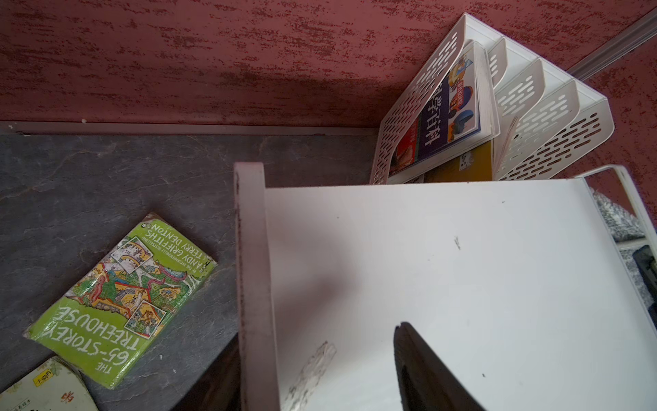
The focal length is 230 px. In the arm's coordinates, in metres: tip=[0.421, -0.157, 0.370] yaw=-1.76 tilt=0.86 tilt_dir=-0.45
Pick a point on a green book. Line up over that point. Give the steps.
Green book: pixel (103, 323)
Spot straight below the gripper: (320, 331)
Error right in the picture ≈ -0.231 m
Error up in the picture ≈ -0.019 m (measured in the arm's xy plane; from this camera angle, the point appears above the landing spot)
Picture right, in the arm's axes = (cos(yaw), sin(yaw)) = (cos(-1.76), sin(-1.76)) = (-0.188, -0.982)
Picture up, in the arm's axes = (-sin(yaw), cos(yaw)) = (0.982, -0.188)
Move = error right × picture right + error up × picture up = -0.231 × (-0.188, -0.982) + (-0.019) × (0.982, -0.188) = (0.025, 0.230) m
New position = tip + move = (0.421, -0.157) + (0.025, 0.230) = (0.446, 0.073) m
Distance to move = √(0.025² + 0.230²) = 0.231 m
Lined up to begin with (within 0.02 m)? 0.231 ≥ 0.02, so no
